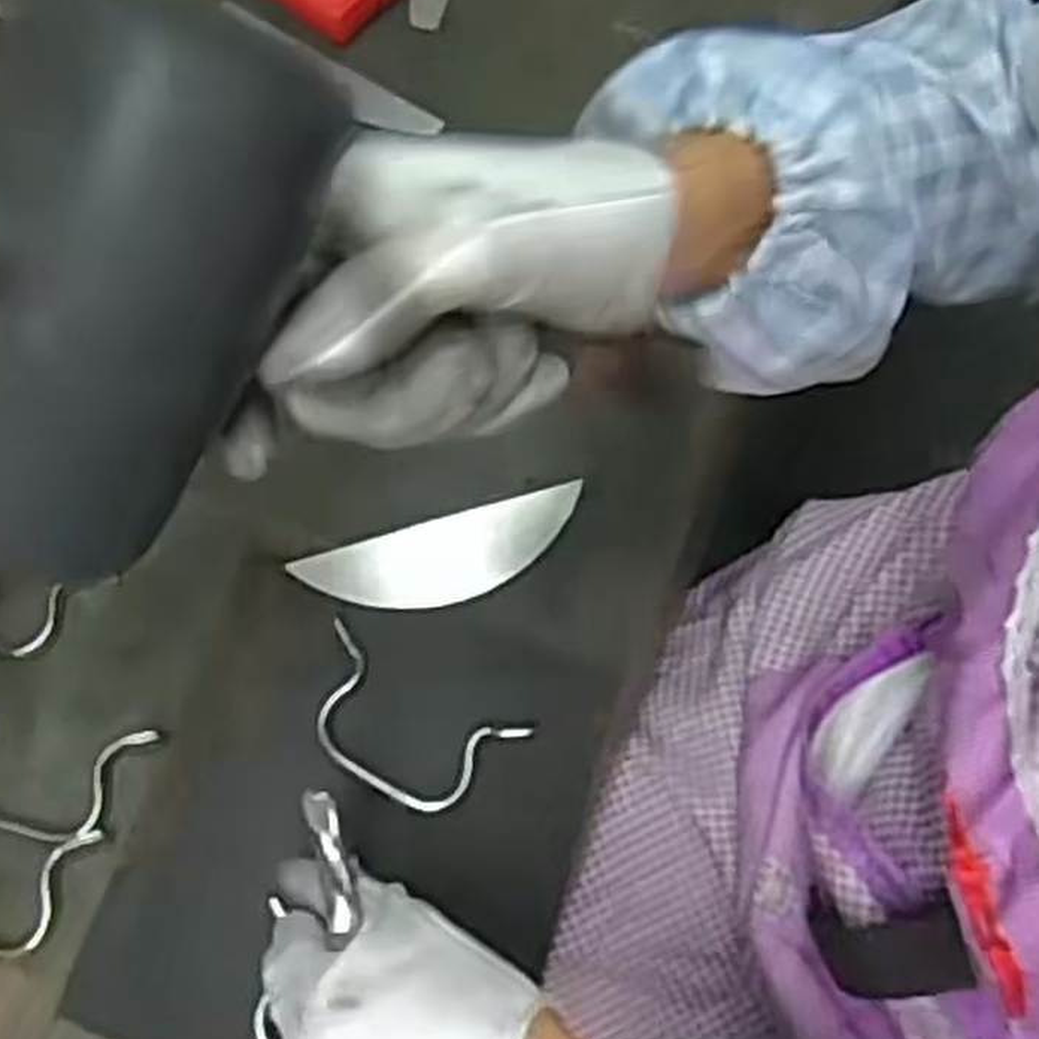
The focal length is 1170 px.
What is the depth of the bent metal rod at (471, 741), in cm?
50.4
